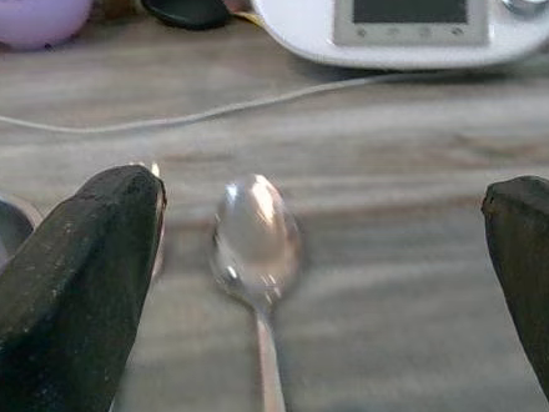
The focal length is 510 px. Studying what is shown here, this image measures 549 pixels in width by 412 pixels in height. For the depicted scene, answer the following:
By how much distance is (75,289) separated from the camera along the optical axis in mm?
66

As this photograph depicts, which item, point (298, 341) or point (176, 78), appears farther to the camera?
point (176, 78)

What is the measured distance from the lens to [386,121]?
0.35 m

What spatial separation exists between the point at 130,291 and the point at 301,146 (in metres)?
0.25

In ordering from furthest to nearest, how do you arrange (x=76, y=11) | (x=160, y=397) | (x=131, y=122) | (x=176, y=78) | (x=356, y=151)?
1. (x=76, y=11)
2. (x=176, y=78)
3. (x=131, y=122)
4. (x=356, y=151)
5. (x=160, y=397)

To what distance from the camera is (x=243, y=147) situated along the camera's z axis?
1.079 ft

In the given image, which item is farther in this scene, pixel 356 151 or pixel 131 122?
pixel 131 122

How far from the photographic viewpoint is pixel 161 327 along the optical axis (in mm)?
203

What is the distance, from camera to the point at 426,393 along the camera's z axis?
0.567 feet

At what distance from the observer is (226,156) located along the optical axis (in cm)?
32.0

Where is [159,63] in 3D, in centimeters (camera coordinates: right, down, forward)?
(-11.3, -14.0, 49.0)

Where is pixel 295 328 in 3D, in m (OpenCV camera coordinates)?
(0.008, 0.047, 0.199)

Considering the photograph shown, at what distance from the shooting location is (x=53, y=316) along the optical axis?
0.06 m

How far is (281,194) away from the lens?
0.915 feet

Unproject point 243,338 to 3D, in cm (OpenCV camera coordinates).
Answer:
(-1.1, 5.0, 19.7)

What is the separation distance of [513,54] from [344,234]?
0.24 meters

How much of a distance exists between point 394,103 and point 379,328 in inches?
8.88

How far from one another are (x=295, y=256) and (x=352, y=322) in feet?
0.14

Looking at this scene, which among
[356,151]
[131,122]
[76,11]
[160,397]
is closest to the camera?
[160,397]

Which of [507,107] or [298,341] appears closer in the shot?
[298,341]

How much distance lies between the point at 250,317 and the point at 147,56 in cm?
37.9

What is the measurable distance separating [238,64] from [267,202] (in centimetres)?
26.2

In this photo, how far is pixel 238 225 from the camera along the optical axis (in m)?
0.24
